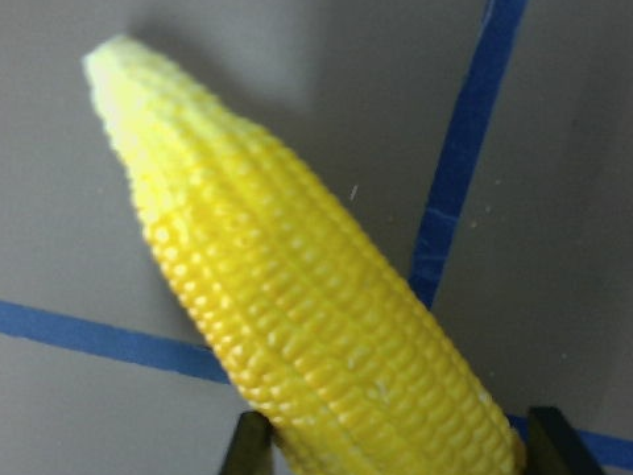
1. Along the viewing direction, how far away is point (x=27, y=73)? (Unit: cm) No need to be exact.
16 cm
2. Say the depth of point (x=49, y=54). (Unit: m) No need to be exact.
0.16 m
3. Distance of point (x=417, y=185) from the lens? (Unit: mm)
169 mm
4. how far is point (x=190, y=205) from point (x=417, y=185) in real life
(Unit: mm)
66 mm
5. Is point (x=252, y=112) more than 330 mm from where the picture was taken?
no
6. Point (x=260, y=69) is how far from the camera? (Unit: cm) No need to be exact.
16 cm
